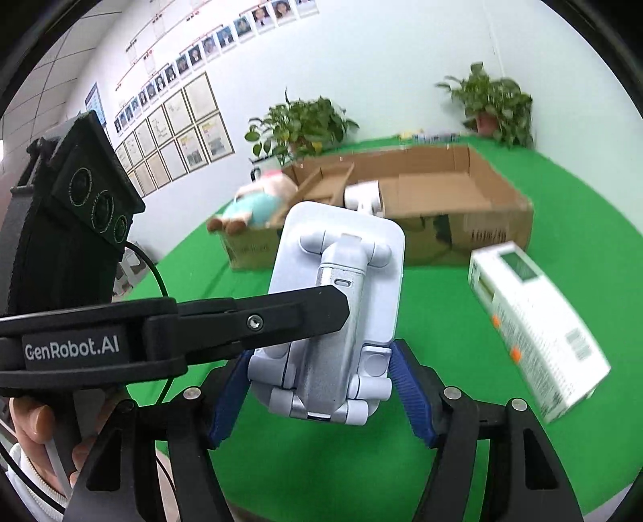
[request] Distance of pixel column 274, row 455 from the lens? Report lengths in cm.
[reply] That's 15.4 cm.
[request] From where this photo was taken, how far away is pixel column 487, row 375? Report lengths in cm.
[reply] That's 15.7 cm.
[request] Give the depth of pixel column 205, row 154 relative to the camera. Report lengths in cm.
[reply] Somewhere near 144.9 cm.
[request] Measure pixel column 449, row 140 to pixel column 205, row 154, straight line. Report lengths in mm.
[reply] Best guess: 1522 mm.
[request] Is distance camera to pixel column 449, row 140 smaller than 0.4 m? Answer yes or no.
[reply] No
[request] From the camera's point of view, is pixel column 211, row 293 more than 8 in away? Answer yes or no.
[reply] Yes
